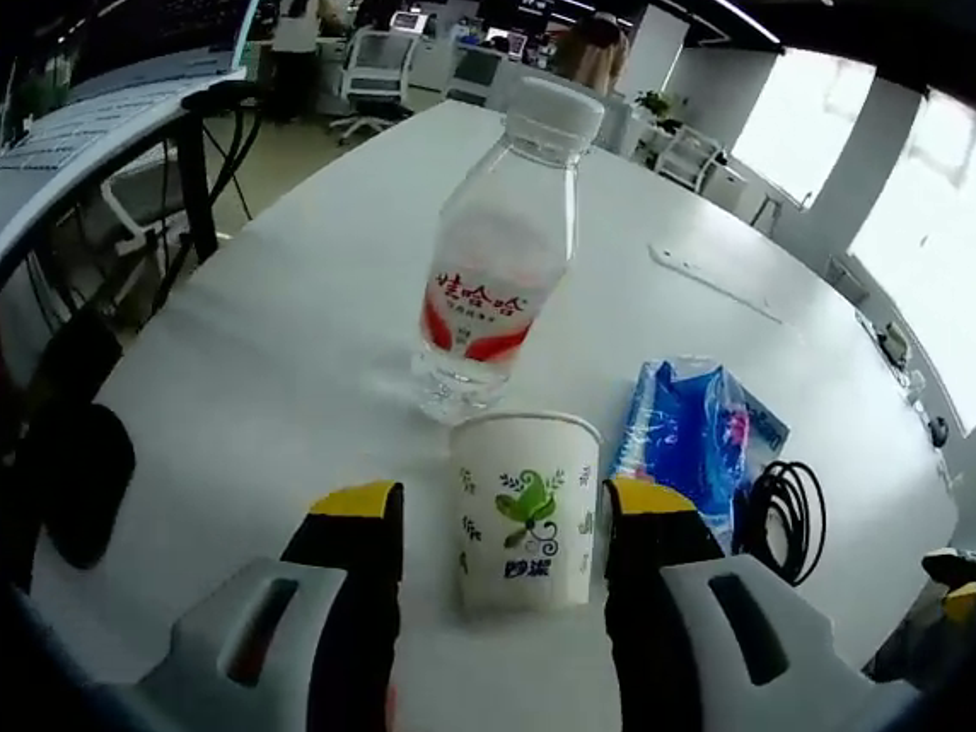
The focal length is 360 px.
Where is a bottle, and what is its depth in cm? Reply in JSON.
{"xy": [505, 236], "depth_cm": 12.1}
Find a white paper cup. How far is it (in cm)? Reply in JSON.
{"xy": [524, 466], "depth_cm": 13.5}
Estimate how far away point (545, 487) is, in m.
0.131
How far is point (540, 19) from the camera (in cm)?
230.7
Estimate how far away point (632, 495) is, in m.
0.084
